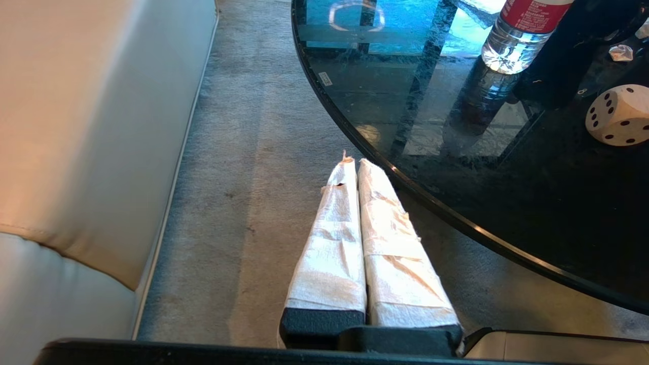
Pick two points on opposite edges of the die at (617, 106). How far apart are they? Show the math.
Actual span ≈ 6.4 cm
Edge pixels: (617, 86), (617, 145)
Span in pixels = 145 − 86 = 59 px
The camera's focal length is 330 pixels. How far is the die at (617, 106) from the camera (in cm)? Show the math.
Depth = focal length × actual span / span in pixels = 330 × 6.4 / 59 = 35.8 cm
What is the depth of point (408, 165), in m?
0.345
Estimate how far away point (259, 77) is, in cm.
102.3
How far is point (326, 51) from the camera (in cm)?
44.0
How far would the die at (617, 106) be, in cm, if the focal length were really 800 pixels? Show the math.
Depth = focal length × actual span / span in pixels = 800 × 6.4 / 59 = 86.8 cm
